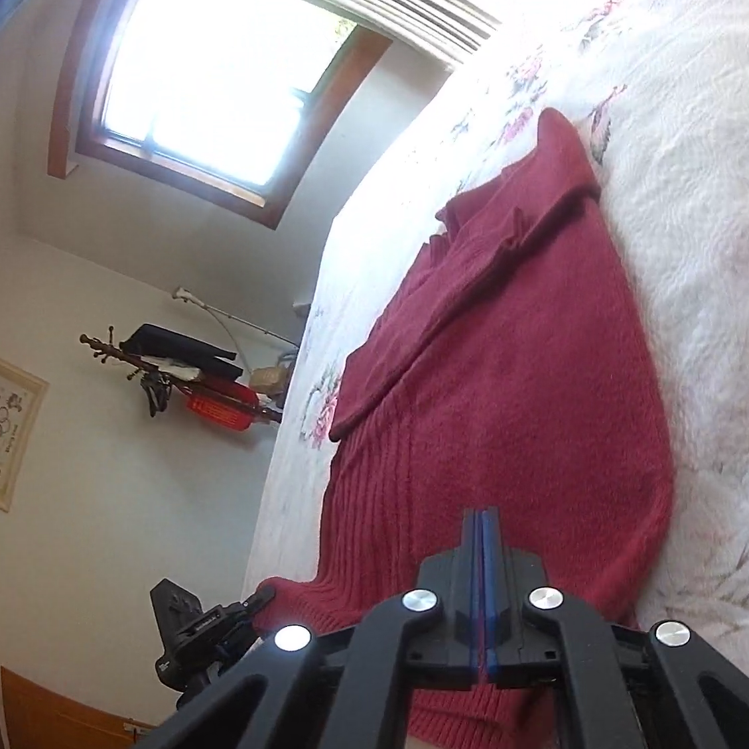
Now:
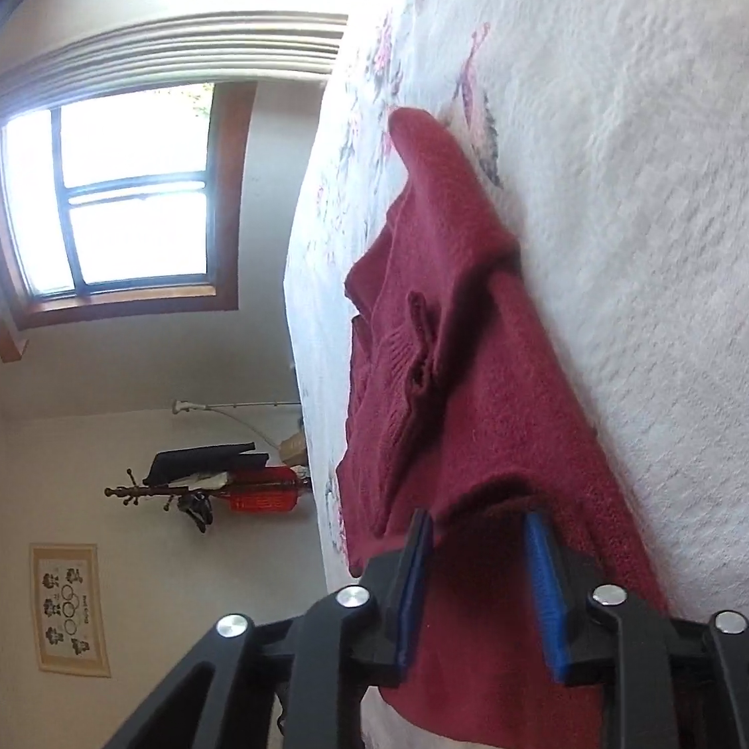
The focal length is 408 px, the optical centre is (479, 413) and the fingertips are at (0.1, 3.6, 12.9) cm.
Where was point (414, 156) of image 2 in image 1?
[553, 134]
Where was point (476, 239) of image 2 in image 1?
[581, 178]
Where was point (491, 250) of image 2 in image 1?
[588, 185]
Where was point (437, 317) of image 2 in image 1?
[536, 216]
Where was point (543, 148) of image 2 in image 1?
[634, 152]
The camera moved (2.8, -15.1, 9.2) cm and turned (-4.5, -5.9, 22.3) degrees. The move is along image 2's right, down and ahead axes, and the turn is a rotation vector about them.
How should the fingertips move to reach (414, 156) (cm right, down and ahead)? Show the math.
Same point in image 1: (553, 134)
Lens distortion: too large to triangulate
Depth ~ 19.0 cm
Right of the camera ~ -3.5 cm
Down from the camera ~ -14.2 cm
From the fingertips = (right, down, depth) - fingertips = (-3.5, -14.2, 19.0) - (0.1, 3.6, 12.9) = (-3.6, -17.8, 6.1) cm
Between the fingers? no
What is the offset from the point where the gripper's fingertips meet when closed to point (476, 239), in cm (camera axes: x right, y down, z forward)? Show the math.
Same point in image 1: (581, 178)
Lens distortion: too large to triangulate
Depth ~ 15.2 cm
Right of the camera ~ -0.1 cm
Down from the camera ~ -7.0 cm
From the fingertips = (right, down, depth) - fingertips = (-0.1, -7.0, 15.2) - (0.1, 3.6, 12.9) = (-0.2, -10.6, 2.3) cm
Between the fingers? no
